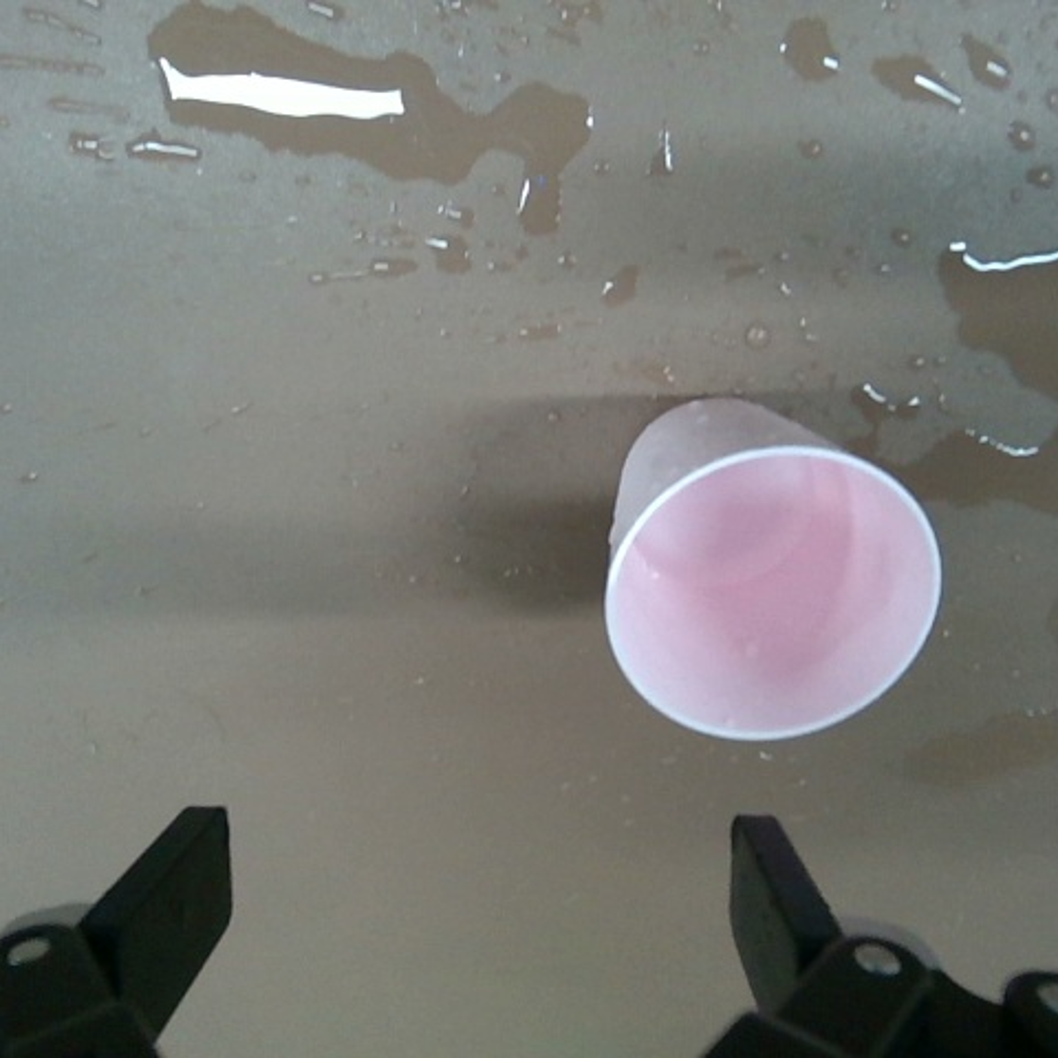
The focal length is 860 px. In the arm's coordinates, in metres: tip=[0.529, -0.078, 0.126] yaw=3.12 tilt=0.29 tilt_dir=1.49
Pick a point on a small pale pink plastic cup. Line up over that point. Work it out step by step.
Small pale pink plastic cup: pixel (776, 563)
Going straight down, the gripper lands at: (511, 573)
Error right in the image ≈ 0.085 m
Error up in the image ≈ 0.011 m
Image right, in the arm's axes = (cos(yaw), sin(yaw)) = (cos(3.12), sin(3.12)) = (-1.000, 0.022)
Image up, in the arm's axes = (-sin(yaw), cos(yaw)) = (-0.022, -1.000)
Move = error right · image right + error up · image up = 0.085 · (-1.000, 0.022) + 0.011 · (-0.022, -1.000) = (-0.085, -0.009) m
Goal = tip + move = (0.529, -0.078) + (-0.085, -0.009) = (0.444, -0.087) m
Length of the move = √((-0.085)² + (-0.009)²) = 0.085 m
Lined up before the move (within 0.02 m)? 0.085 ≥ 0.02, so no
